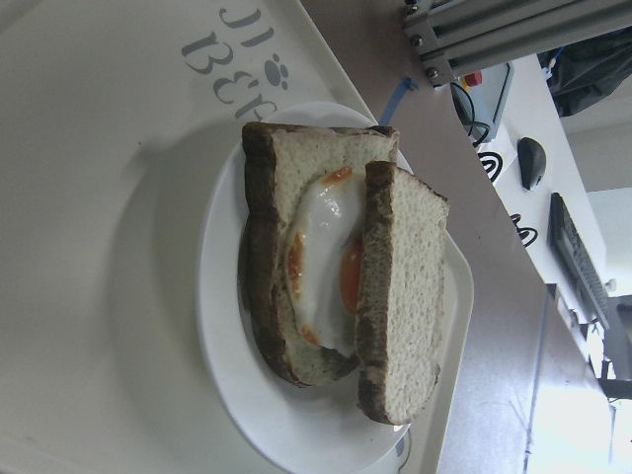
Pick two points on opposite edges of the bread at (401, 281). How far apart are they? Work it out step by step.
Real size: about 13.1 cm
Edges: (392, 424), (409, 173)
Size in the image = sqrt((409 - 392)^2 + (424 - 173)^2) = 252 px
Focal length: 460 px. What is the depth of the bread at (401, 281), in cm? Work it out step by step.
Depth = focal length * real size / size in the image = 460 * 13.1 / 252 = 23.9 cm
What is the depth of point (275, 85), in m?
0.266
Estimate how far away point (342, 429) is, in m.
0.270
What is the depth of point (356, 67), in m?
0.328
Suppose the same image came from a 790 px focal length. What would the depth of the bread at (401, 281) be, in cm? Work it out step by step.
Depth = focal length * real size / size in the image = 790 * 13.1 / 252 = 41.1 cm
